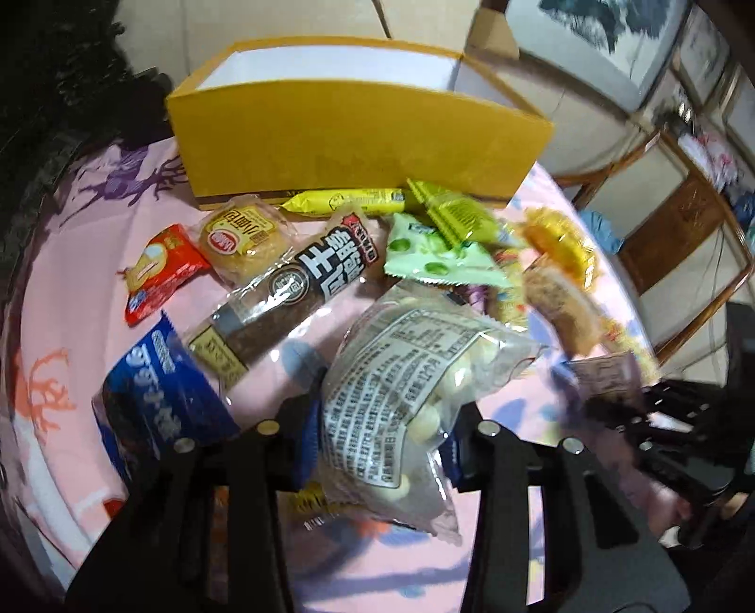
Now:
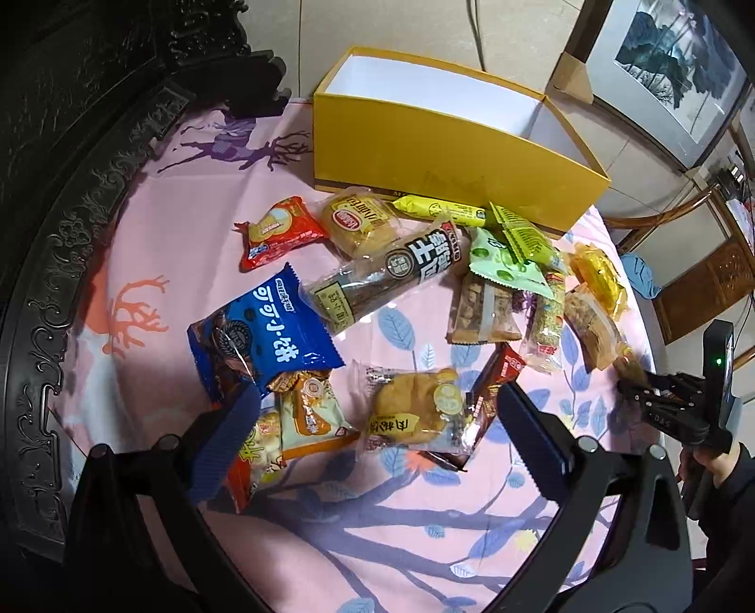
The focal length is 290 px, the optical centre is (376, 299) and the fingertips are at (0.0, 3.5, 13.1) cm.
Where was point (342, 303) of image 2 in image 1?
[223, 351]
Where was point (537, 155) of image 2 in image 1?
[459, 110]
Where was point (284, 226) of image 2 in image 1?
[159, 265]
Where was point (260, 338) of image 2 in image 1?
[141, 413]
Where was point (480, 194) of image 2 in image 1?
[393, 172]
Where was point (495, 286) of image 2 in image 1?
[425, 285]
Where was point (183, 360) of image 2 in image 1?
[97, 439]
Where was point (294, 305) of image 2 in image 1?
[174, 362]
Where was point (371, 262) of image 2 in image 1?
[253, 290]
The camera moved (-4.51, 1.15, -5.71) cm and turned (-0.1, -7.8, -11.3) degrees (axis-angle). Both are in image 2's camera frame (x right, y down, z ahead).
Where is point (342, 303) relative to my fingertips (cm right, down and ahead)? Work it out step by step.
In image 1: (223, 351)
Lens distortion: too large to triangulate
Depth ≈ 21.5 cm
Right of the camera = (x − centre x) × depth / focal length = (342 − 376) × 21.5 / 290 = -2.5 cm
Down from the camera = (y − centre y) × depth / focal length = (303 − 299) × 21.5 / 290 = 0.3 cm
Offset = (right, down, depth) − fingertips = (-2.5, 0.3, 21.5) − (0.0, 3.5, 13.1) = (-2.5, -3.2, 8.4) cm
Between the fingers? no
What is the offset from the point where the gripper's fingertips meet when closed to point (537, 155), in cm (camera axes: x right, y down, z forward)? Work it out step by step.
In image 1: (459, 110)
Lens distortion: too large to triangulate
Depth ≈ 22.4 cm
Right of the camera ≈ 15.6 cm
Down from the camera ≈ -14.0 cm
Offset = (right, down, depth) − fingertips = (15.6, -14.0, 22.4) − (0.0, 3.5, 13.1) = (15.6, -17.5, 9.3) cm
Between the fingers? no
